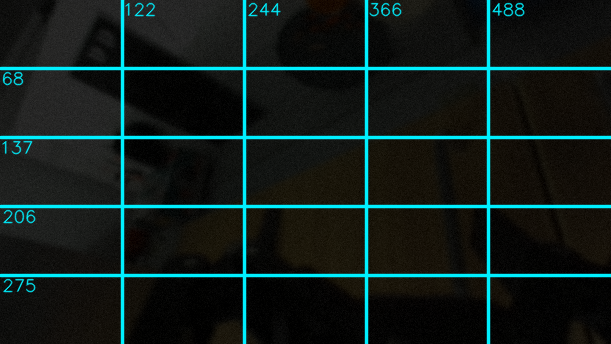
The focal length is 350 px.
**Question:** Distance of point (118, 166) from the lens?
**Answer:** about 1.352 metres

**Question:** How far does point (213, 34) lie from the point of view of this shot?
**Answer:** about 0.831 metres

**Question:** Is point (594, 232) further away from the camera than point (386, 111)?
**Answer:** no

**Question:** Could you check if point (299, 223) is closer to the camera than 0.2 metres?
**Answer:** no

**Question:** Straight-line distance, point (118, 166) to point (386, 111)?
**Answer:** about 1.063 metres

